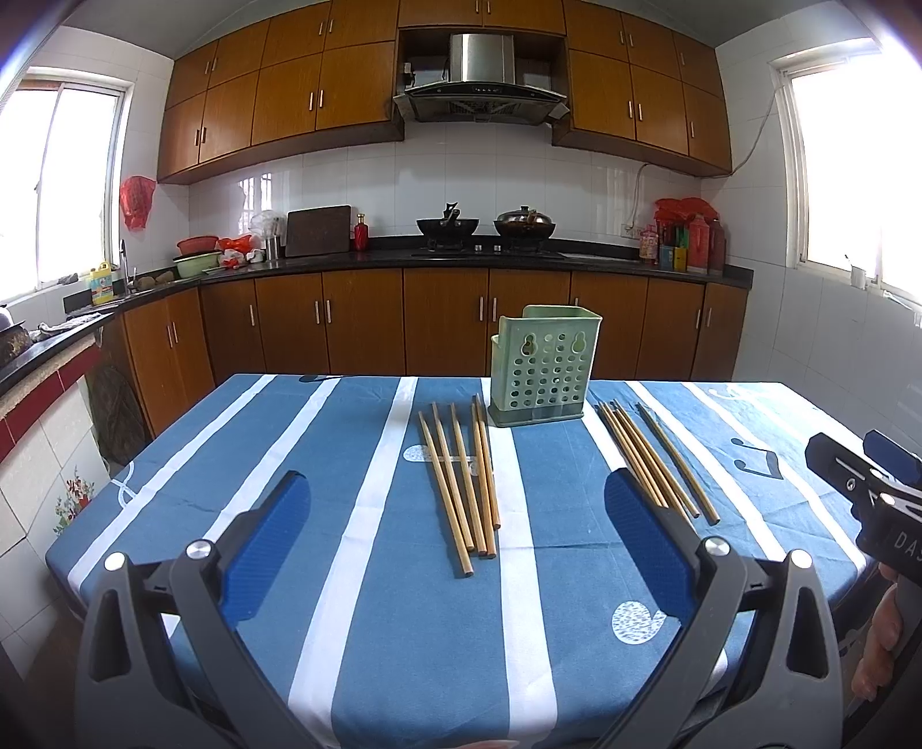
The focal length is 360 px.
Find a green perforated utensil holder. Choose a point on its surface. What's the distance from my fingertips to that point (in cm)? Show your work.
Where the fingertips would meet: at (459, 468), depth: about 13.1 cm
Green perforated utensil holder: at (541, 369), depth: about 43.4 cm
Forward = object depth - fingertip depth = 43.4 - 13.1 = 30.3 cm
Right of the fingertips: about 10.2 cm
Down from the fingertips: about -4.4 cm
Straight-line distance = sqrt(forward^2 + right^2 + down^2) = sqrt(30.3^2 + 10.2^2 + (-4.4)^2) = 32.3 cm
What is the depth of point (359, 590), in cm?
21.9
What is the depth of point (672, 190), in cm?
182.6
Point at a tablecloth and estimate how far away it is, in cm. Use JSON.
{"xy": [356, 577], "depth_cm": 23.1}
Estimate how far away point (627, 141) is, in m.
1.45
